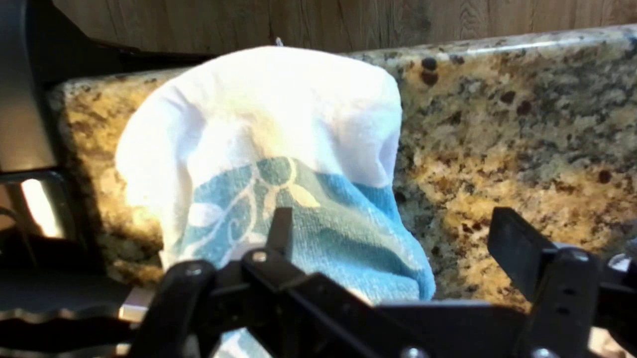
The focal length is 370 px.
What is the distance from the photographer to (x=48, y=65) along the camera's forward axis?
0.185 meters

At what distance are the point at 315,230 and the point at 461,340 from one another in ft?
0.318

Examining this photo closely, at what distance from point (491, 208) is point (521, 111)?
0.177 feet

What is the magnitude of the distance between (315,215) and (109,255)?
0.132m

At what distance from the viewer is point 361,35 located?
92.6 centimetres

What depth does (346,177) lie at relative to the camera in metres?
0.175

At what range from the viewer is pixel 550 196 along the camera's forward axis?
7.82 inches

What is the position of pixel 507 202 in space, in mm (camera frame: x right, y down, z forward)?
(102, 12, 201)

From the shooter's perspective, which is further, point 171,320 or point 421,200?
point 421,200

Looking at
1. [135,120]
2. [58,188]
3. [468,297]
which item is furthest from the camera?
[468,297]

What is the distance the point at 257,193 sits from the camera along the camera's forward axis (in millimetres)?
178

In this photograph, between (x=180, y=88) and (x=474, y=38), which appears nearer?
(x=180, y=88)

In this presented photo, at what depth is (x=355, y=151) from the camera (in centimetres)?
17.3

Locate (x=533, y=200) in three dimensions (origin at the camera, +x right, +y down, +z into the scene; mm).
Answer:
(116, 11, 200)

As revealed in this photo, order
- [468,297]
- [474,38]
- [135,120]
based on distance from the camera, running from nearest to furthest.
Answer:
[135,120] → [468,297] → [474,38]

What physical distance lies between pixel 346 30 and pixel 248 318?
91.5 centimetres

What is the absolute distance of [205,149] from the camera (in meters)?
0.177

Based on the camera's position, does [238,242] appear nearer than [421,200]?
Yes

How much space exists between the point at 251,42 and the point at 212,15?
115mm

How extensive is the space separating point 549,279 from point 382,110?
97 millimetres

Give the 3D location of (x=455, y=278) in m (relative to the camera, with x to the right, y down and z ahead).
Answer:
(0.080, 0.059, 0.217)

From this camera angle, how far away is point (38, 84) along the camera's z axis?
0.580ft

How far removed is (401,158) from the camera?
0.195 metres
